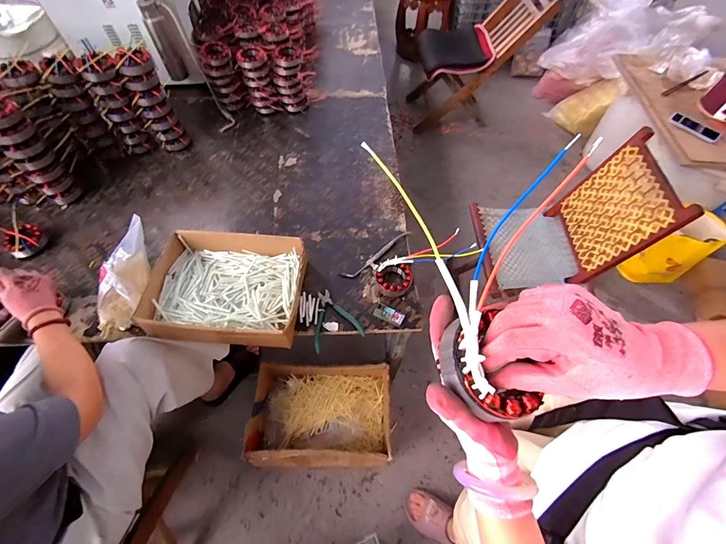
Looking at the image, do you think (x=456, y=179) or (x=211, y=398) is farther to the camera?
(x=456, y=179)

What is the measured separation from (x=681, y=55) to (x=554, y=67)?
1.965ft

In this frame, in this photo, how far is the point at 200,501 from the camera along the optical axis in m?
1.07

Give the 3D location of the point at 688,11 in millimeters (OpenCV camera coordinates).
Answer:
(1653, -1325, 1767)

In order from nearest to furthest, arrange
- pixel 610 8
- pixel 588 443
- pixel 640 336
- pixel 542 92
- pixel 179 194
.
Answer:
pixel 640 336 < pixel 588 443 < pixel 179 194 < pixel 610 8 < pixel 542 92

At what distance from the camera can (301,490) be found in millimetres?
1134

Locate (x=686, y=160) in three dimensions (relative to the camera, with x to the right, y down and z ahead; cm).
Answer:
(111.4, -38.3, 119.5)

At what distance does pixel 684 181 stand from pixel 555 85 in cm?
101.9

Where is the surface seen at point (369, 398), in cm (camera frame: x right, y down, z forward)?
(1.9, 38.9, 106.5)

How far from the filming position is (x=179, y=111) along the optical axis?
3.951ft

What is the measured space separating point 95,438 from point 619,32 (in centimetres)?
253.1

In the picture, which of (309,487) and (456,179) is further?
(456,179)

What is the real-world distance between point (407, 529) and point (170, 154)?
1.37 metres

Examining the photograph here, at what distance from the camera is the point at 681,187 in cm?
124.2

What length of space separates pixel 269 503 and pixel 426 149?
1.75 metres

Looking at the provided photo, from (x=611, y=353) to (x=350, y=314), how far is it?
604 millimetres

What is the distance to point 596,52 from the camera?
1.70 meters

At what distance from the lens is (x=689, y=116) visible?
1.31 meters

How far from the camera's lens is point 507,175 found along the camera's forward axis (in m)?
1.76

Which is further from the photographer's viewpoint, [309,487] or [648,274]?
[648,274]

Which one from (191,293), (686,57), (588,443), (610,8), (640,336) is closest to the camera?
(640,336)

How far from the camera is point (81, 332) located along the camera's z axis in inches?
29.89

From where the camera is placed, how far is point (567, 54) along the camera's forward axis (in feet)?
6.05
